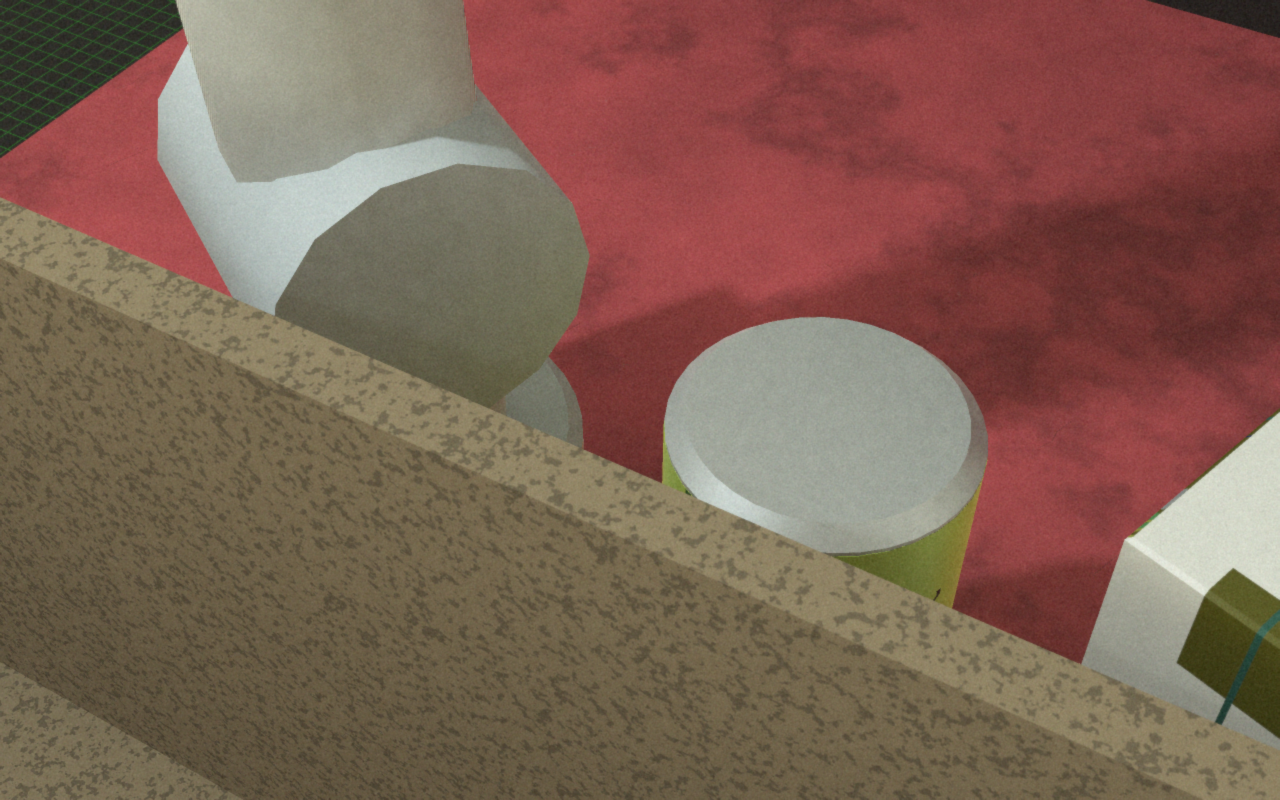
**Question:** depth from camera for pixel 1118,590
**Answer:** 9.8 inches.

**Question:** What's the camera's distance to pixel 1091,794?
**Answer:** 8.8 inches.

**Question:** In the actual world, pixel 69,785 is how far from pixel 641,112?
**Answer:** 12.7 inches.

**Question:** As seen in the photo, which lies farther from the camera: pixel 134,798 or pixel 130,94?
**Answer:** Pixel 130,94.

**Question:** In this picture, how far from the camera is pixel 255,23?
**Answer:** 12.5 inches.

